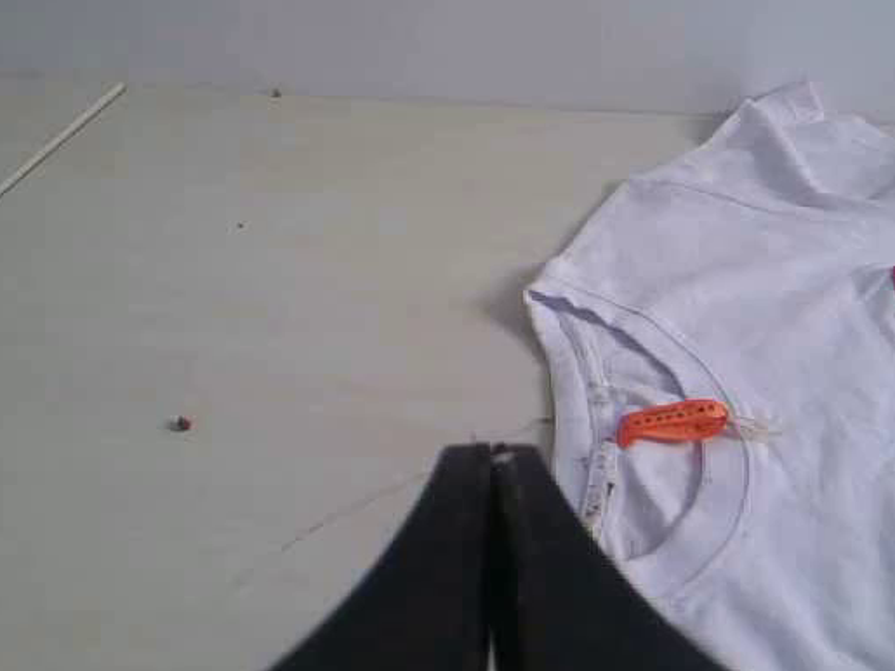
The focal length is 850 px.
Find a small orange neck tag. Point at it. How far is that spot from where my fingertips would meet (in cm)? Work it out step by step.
Where the fingertips would meet: at (498, 507), depth ≈ 12.0 cm
Small orange neck tag: at (673, 419), depth ≈ 36.9 cm
Forward = object depth − fingertip depth = 36.9 − 12.0 = 24.9 cm
Right of the fingertips ≈ 7.9 cm
Down from the fingertips ≈ 2.8 cm
Total distance = √(forward² + right² + down²) = √(24.9² + 7.9² + 2.8²) = 26.3 cm
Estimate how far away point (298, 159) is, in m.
0.599
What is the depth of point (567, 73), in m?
0.663
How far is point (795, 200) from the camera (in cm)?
55.7
